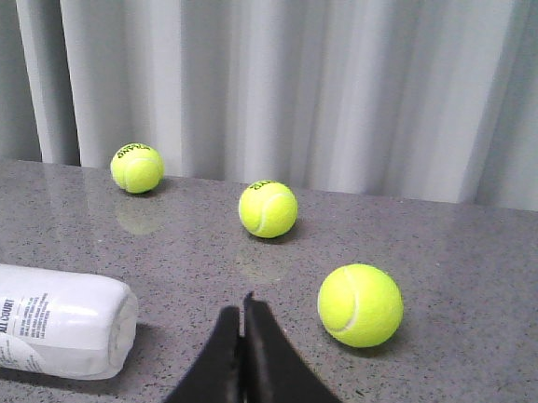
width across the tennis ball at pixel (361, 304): 2.6 inches
